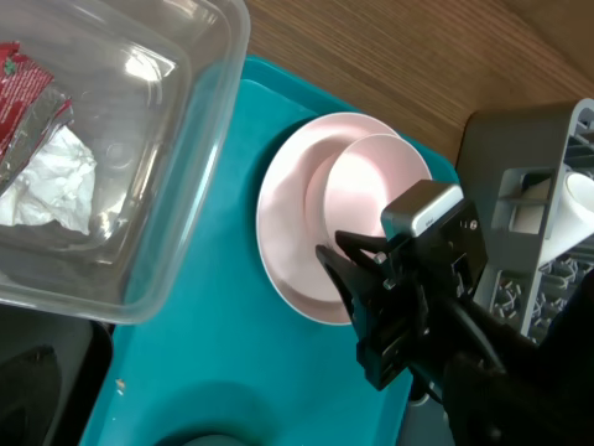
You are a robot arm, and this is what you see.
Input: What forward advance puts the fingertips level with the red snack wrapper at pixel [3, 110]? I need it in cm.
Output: Around 14.6 cm.
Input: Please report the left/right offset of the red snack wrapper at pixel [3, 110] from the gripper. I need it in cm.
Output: Left 13.3 cm.
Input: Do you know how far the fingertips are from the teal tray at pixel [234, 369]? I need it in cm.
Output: Around 26.6 cm.
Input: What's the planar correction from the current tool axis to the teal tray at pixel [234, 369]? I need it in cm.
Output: Left 1.7 cm / down 19.1 cm.
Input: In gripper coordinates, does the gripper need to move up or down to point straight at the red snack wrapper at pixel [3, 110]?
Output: Up.
